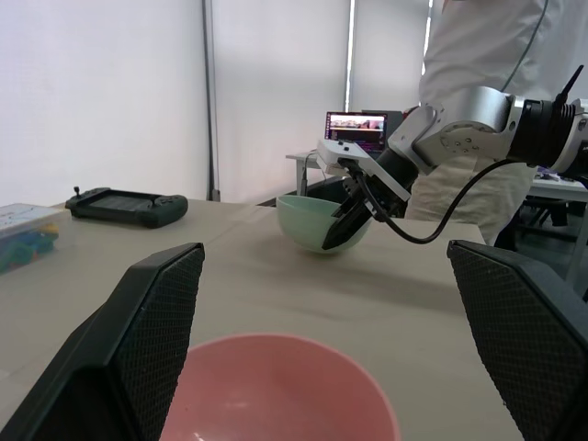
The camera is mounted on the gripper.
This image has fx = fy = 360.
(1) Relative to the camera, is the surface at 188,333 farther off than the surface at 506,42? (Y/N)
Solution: N
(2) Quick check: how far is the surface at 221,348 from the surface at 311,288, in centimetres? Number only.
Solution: 17.8
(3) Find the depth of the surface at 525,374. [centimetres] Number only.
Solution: 7.0
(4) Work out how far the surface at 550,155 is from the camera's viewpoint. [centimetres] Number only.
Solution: 33.9
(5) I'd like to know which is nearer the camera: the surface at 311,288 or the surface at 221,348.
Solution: surface at 221,348
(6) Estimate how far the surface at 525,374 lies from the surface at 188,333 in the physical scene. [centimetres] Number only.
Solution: 7.5
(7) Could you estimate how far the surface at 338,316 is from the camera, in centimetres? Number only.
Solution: 35.7
